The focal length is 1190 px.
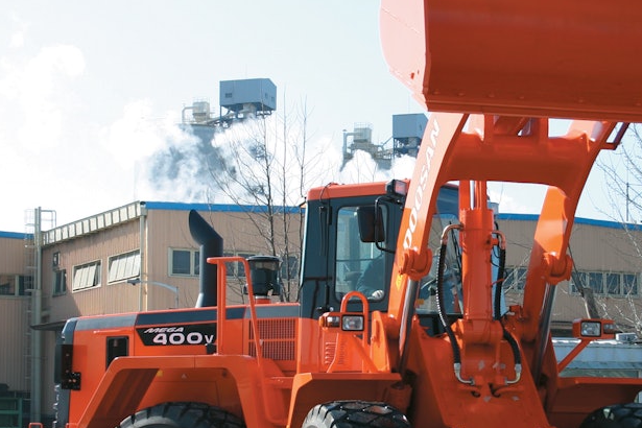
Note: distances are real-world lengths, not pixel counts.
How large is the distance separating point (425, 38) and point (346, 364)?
2.92 meters

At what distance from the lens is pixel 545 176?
7.83 meters

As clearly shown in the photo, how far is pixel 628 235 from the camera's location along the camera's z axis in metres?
26.8

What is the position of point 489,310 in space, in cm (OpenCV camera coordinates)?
(112, 64, 786)

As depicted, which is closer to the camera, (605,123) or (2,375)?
(605,123)

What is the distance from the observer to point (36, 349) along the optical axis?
50723 millimetres

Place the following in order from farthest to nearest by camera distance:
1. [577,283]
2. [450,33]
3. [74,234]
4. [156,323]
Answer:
[74,234], [577,283], [156,323], [450,33]

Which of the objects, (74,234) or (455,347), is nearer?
(455,347)

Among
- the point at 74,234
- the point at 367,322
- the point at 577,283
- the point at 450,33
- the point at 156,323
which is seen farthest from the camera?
the point at 74,234

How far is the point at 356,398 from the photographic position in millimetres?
7737

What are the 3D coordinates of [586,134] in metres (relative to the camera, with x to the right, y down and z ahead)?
(1.74, -0.52, 7.76)

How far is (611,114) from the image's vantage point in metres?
6.61

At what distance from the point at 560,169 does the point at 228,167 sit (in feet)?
67.0

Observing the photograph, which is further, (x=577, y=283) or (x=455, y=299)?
(x=577, y=283)

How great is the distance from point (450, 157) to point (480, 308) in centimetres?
108

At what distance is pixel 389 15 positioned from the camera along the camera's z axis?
7070 millimetres

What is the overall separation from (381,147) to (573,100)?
69320 millimetres

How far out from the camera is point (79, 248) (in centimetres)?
4860

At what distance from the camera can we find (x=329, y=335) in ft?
29.0

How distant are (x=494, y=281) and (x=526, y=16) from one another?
222 cm

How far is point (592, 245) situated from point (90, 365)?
1380 inches

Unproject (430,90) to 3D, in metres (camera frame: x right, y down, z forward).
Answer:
(0.59, -0.66, 6.39)

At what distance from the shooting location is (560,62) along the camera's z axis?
22.5ft
